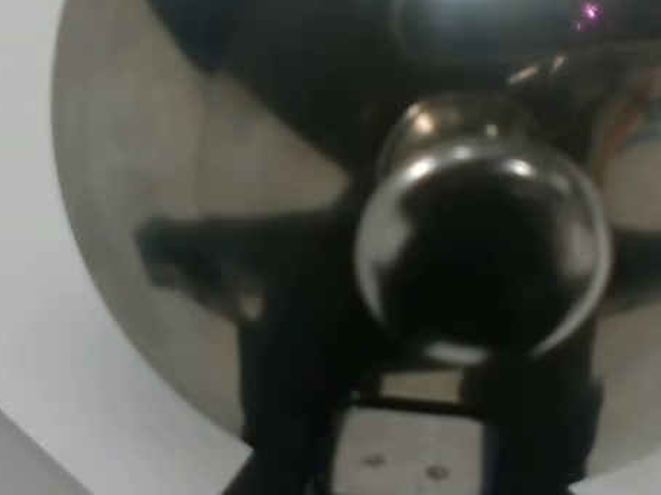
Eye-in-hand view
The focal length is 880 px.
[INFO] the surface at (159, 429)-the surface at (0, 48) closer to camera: The surface at (0, 48)
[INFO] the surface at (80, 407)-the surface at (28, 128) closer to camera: The surface at (28, 128)
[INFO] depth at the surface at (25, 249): 32.7 centimetres
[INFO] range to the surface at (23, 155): 30.2 centimetres
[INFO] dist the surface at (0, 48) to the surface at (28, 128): 2.7 centimetres
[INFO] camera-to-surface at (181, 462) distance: 34.4 centimetres
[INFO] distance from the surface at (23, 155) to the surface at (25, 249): 4.1 centimetres
